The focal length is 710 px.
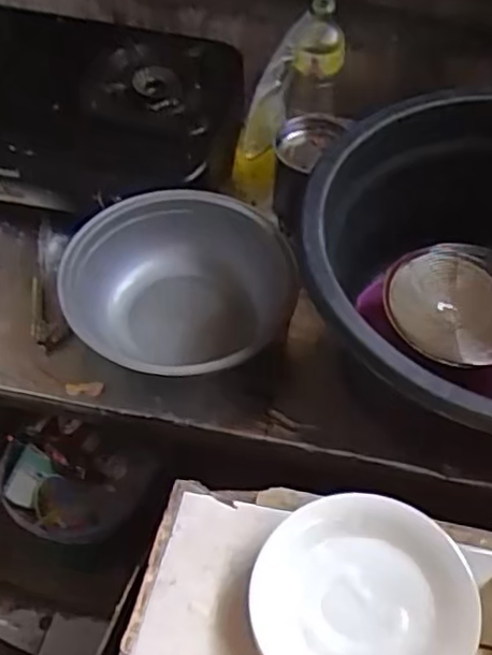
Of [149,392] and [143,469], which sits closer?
[149,392]

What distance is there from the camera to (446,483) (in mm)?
898

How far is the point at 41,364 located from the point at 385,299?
0.454 m

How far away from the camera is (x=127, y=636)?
59.9 centimetres

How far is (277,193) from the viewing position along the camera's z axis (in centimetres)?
108.4

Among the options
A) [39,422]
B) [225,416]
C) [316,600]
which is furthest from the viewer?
[39,422]

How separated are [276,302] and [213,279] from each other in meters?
0.096

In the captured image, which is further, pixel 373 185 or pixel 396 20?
pixel 396 20

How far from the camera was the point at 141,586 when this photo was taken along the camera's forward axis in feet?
2.055

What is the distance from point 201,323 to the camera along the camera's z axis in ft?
3.283

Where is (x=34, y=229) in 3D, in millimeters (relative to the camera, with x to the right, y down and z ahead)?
(-303, -136, 1056)

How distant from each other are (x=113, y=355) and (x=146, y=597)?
32.5cm

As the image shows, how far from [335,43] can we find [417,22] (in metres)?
0.213

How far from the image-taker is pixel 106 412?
92.0 centimetres

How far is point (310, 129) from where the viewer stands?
1.068m

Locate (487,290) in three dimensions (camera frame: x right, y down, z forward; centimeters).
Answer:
(30.5, -4.4, 90.1)

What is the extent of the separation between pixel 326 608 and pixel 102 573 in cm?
69.9

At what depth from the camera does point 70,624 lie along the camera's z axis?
129.1 cm

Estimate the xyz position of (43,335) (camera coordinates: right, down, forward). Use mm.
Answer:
(-269, 14, 959)

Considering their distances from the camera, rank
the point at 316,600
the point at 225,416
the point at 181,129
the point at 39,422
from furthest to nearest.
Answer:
the point at 39,422
the point at 181,129
the point at 225,416
the point at 316,600

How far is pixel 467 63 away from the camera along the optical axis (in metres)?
1.220

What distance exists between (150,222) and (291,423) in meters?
0.342
